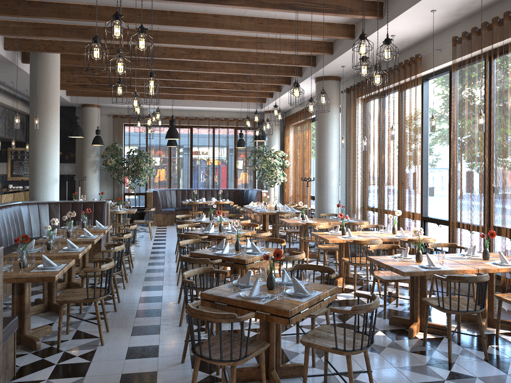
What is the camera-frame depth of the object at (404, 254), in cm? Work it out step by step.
Edges: (390, 256), (415, 255)
Real size across the line of sight ≈ 29.5 cm
Size in the image = √((415 − 390)² + (256 − 255)²) = 25 px
Focal length ≈ 440 px
Distance from the camera = focal length × real size ÷ size in the image = 440 × 29.5 ÷ 25 = 519.2 cm
